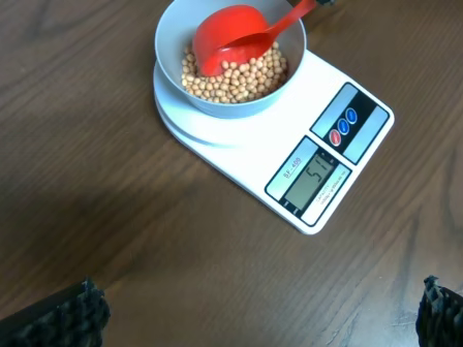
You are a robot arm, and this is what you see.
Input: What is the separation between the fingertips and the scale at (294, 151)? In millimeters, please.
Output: 225
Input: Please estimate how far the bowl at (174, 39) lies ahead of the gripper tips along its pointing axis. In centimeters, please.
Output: 23.9
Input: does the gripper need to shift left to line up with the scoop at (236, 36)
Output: Yep.
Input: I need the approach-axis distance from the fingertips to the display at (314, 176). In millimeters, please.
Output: 210
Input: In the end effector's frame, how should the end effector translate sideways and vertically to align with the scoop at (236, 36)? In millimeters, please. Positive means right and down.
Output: [-20, -63]
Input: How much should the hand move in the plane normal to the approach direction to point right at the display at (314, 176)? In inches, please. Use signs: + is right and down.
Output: [+1.8, +2.2]
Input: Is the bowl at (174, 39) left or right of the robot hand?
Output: left
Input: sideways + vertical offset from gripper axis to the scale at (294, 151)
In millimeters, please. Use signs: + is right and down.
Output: [+27, +35]
